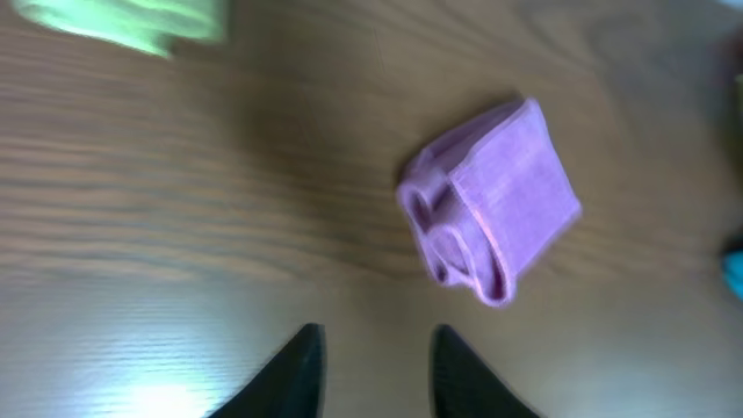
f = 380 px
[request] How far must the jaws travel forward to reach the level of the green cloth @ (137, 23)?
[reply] Approximately 16.9 centimetres
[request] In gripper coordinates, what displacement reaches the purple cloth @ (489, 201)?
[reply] 8.6 centimetres right, then 4.6 centimetres down, then 18.4 centimetres forward
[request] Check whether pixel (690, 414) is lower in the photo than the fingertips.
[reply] Yes
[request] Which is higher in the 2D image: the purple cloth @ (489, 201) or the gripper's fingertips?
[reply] The purple cloth @ (489, 201)
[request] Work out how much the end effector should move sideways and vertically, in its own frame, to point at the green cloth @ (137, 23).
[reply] 13.6 centimetres left, then 7.4 centimetres up
